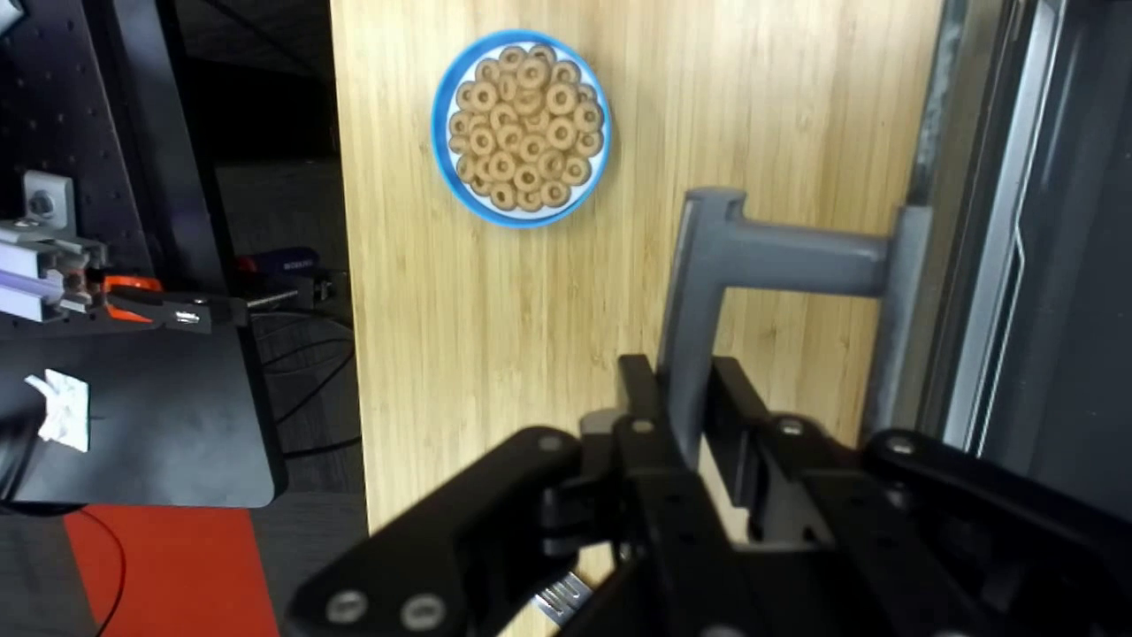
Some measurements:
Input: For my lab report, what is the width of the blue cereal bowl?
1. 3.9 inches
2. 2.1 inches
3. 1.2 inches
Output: 1.
